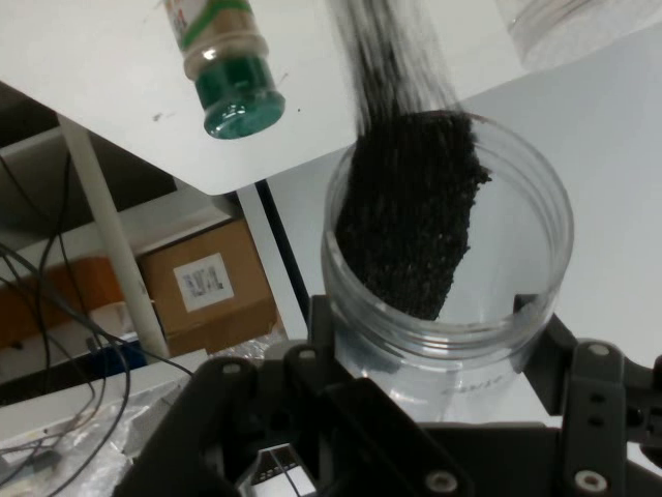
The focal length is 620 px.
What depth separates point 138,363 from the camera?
1.06 metres

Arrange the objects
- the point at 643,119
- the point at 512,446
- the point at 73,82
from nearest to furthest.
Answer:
the point at 512,446
the point at 73,82
the point at 643,119

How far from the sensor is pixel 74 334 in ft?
3.67

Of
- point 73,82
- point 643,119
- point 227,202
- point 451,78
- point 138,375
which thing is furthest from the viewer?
point 227,202

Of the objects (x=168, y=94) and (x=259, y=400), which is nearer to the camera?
(x=259, y=400)

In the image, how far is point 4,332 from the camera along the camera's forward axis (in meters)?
1.14

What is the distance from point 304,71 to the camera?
1.629ft

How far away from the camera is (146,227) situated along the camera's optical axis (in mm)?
1129

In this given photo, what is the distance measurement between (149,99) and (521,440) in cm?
39.8

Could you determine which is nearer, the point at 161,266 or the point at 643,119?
the point at 643,119

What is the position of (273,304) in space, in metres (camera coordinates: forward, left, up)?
(1.226, 0.114, -0.113)

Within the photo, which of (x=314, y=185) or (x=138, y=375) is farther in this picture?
(x=314, y=185)

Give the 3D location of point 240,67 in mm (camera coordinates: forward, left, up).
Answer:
(260, 38, 75)

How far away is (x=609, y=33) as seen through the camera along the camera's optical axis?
0.28m

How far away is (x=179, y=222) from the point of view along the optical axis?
1.14 m

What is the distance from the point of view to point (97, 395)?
0.92 m

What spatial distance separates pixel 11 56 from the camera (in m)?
0.34

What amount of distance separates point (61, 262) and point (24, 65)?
33.17 inches

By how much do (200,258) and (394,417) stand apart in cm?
117.3

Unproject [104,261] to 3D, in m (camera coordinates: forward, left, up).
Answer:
(1.137, 0.409, -0.025)

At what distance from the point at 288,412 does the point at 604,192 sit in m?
0.86

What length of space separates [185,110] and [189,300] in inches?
31.39

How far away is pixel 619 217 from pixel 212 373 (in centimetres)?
87.7
